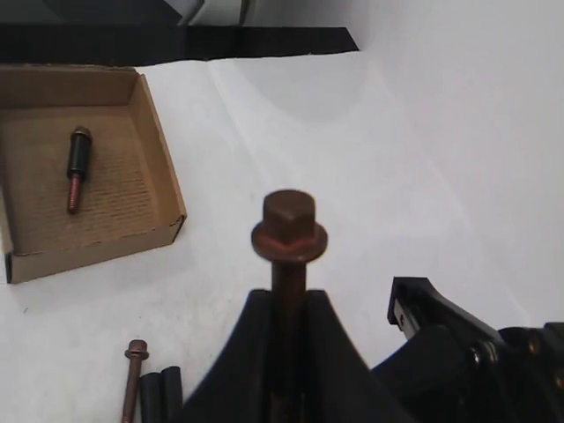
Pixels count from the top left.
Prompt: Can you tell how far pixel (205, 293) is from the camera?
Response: ~14.3 inches

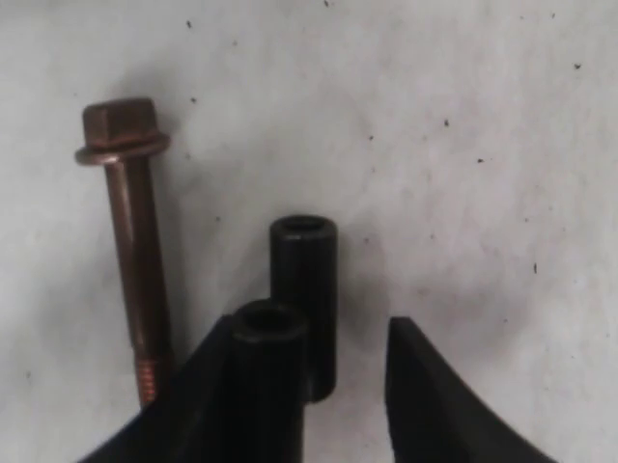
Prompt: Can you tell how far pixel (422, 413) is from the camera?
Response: ~3.4 inches

